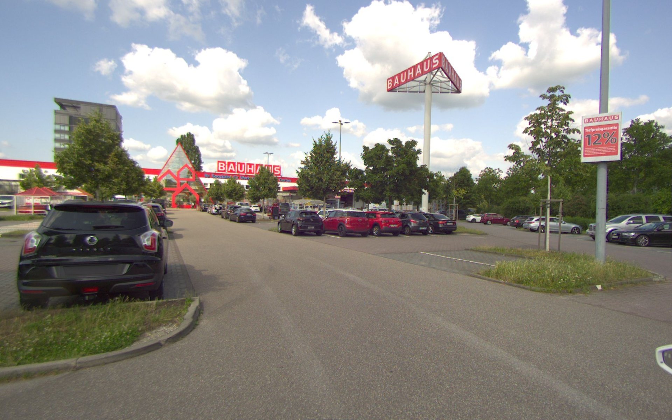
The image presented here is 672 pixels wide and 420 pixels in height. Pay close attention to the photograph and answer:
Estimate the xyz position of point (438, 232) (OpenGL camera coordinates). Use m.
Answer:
(6.51, -1.28, -22.47)

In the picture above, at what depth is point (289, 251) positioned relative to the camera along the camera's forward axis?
11144 millimetres

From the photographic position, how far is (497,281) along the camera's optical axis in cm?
738

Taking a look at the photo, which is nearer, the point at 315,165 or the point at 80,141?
the point at 80,141

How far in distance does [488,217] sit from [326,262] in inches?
1746

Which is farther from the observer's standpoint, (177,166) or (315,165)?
(177,166)

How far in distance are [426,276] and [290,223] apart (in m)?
12.8

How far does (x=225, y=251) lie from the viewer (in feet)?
36.3

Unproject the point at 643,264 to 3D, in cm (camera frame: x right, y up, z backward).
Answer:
(932, -154, -1054)

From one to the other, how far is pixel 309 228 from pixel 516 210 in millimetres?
50576

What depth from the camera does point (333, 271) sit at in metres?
7.82

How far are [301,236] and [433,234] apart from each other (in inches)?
332

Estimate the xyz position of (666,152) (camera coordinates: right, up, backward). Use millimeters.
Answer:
(40401, 7158, -42384)

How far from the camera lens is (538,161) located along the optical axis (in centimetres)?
1187

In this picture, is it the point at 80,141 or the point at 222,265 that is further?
the point at 80,141

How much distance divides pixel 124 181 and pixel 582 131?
120ft

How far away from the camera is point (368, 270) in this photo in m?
8.23

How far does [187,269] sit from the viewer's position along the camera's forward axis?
26.3ft

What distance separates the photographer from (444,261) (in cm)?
1010

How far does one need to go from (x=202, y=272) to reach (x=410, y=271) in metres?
4.81

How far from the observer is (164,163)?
3113 inches

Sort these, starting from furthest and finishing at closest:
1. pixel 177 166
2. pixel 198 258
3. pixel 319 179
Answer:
1. pixel 177 166
2. pixel 319 179
3. pixel 198 258

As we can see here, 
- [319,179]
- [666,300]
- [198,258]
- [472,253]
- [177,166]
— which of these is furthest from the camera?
[177,166]
